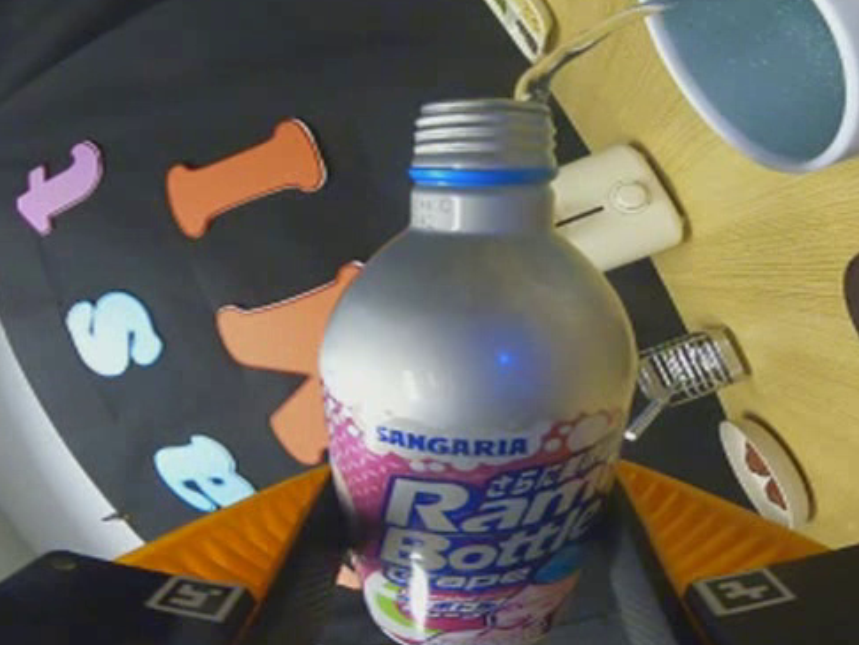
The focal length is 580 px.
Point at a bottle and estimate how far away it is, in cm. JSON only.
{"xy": [480, 337], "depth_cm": 9.4}
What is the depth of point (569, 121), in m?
0.716
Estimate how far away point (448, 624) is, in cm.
11.4
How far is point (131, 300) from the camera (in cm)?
94.0
